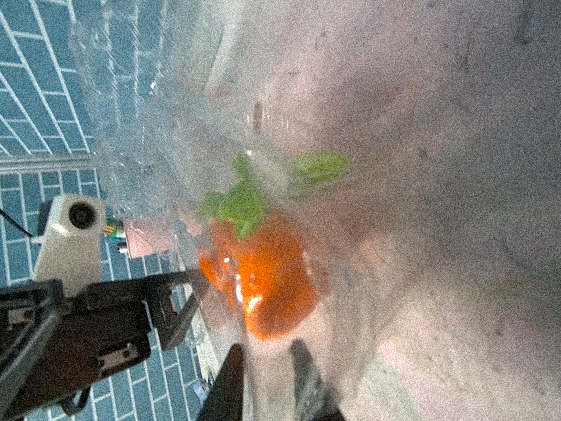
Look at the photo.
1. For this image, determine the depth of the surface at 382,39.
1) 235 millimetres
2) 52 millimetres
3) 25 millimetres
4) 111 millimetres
4
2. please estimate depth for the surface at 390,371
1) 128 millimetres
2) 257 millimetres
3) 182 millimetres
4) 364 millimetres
1
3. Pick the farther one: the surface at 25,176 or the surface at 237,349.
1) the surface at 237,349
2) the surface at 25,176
2
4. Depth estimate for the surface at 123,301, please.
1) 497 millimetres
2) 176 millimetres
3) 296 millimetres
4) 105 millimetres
2
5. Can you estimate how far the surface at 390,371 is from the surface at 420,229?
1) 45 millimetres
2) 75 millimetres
2
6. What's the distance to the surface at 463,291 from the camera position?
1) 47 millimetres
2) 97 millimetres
2
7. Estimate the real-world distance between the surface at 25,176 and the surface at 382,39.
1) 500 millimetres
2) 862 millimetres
2
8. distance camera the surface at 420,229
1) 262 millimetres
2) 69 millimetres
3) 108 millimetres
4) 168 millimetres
3
